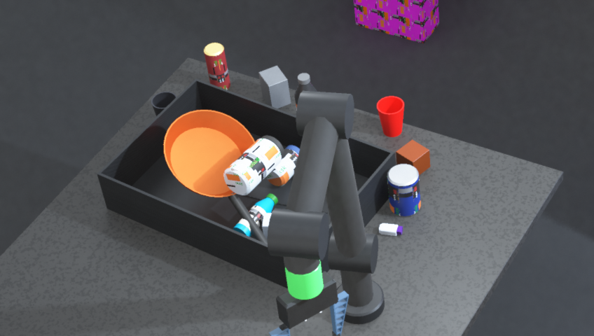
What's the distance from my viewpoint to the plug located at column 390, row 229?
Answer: Roughly 3.25 m from the viewpoint.
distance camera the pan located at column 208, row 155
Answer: Roughly 3.39 m from the viewpoint.
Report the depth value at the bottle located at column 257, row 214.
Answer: Somewhere near 3.30 m.
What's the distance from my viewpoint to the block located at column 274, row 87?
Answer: I'd say 3.59 m.
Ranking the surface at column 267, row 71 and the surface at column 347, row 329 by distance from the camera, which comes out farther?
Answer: The surface at column 267, row 71 lies farther out.
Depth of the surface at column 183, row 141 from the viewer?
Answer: Around 3.39 m.
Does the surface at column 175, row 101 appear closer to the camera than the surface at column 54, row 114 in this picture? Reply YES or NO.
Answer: YES
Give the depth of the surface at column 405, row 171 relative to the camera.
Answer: Its depth is about 3.26 m.
